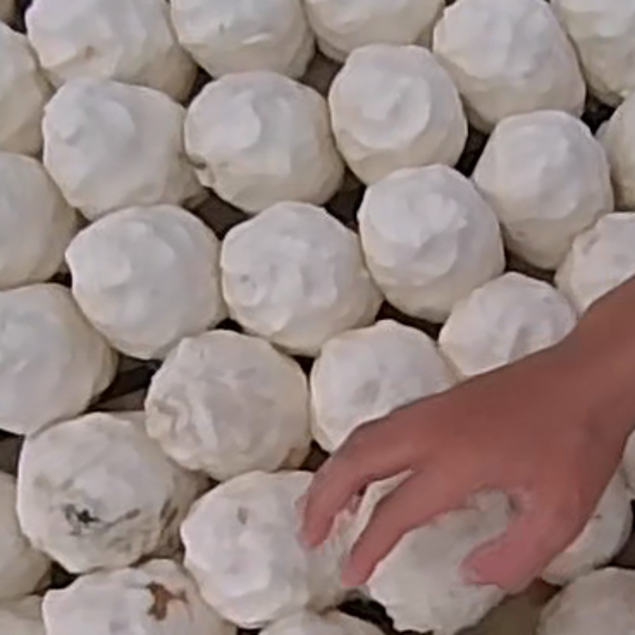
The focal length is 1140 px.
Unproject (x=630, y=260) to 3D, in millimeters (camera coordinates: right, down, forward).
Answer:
(177, -32, 630)

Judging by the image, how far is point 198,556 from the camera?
2.038 ft

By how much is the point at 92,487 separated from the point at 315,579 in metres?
0.13

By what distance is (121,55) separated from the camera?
673 mm

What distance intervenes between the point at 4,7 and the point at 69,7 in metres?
0.09

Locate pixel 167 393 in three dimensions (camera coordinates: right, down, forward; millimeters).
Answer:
(-80, 40, 635)

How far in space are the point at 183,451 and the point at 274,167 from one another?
16.8 centimetres

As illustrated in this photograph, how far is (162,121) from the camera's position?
0.67 meters

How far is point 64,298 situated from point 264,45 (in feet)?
0.61

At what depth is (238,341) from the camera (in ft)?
2.17

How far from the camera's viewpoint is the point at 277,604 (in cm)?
62.1

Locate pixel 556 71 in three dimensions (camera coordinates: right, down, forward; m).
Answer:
(0.145, -0.149, 0.673)

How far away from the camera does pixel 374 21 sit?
0.69 m

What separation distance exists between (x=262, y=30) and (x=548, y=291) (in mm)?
229

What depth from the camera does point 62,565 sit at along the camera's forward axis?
2.138 feet

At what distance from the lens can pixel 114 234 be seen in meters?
0.64

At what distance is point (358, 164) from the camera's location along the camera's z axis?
688 mm

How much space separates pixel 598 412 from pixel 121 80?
0.35 meters
